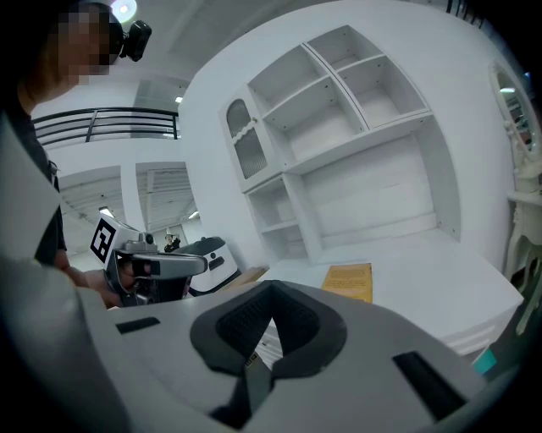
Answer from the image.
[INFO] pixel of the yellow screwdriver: not found
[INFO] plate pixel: no plate visible
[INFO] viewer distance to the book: 0.36 m
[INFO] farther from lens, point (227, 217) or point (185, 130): point (185, 130)
